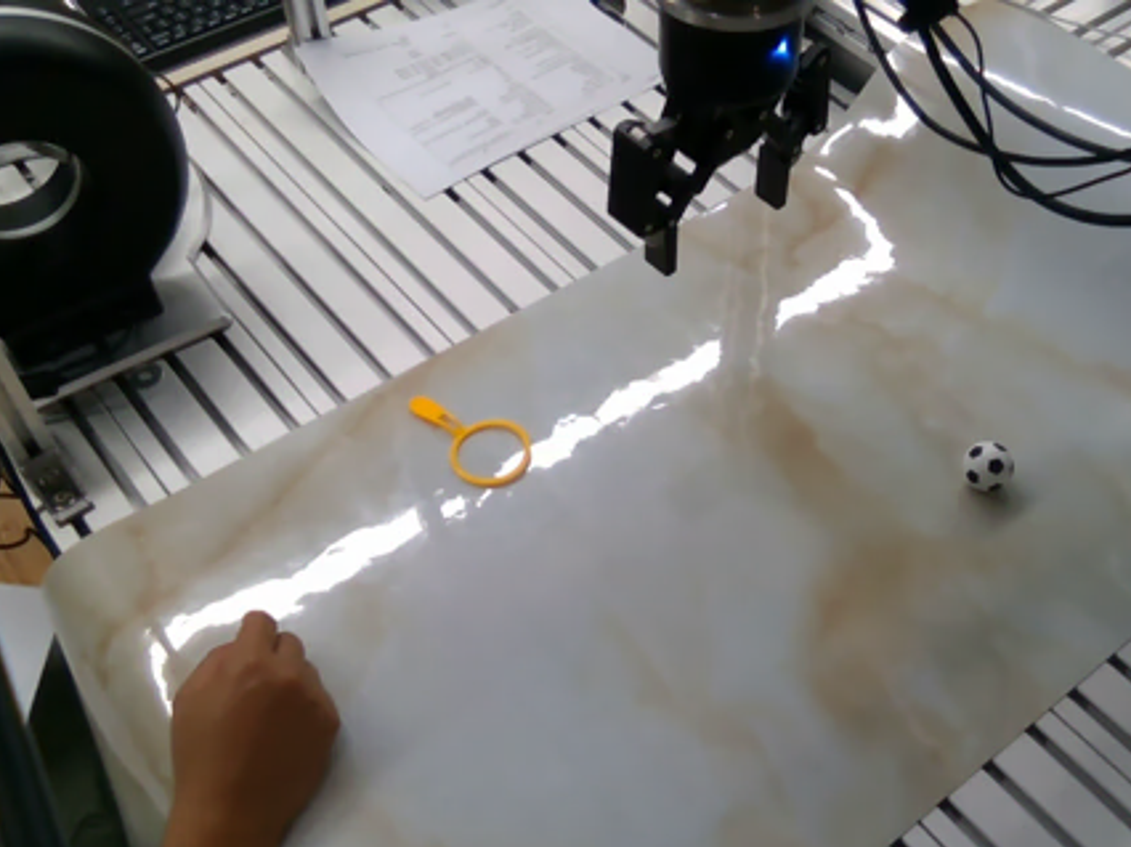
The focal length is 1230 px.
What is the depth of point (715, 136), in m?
0.662
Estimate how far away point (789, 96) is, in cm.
72.5
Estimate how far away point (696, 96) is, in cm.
63.4
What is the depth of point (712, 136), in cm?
66.3
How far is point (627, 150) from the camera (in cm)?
64.7
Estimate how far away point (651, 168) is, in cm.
64.8
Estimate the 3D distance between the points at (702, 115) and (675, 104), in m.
0.015
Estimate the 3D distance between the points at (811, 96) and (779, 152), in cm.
3.9
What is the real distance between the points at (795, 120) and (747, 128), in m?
0.057
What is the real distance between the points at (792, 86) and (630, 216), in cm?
13.3
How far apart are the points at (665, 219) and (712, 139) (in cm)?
5.1
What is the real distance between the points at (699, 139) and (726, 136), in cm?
1.4
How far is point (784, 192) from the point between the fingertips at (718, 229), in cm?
4.7
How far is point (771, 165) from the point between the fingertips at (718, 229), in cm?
5.0
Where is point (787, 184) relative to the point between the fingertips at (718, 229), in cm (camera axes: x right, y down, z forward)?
4.2, -2.8, 0.1
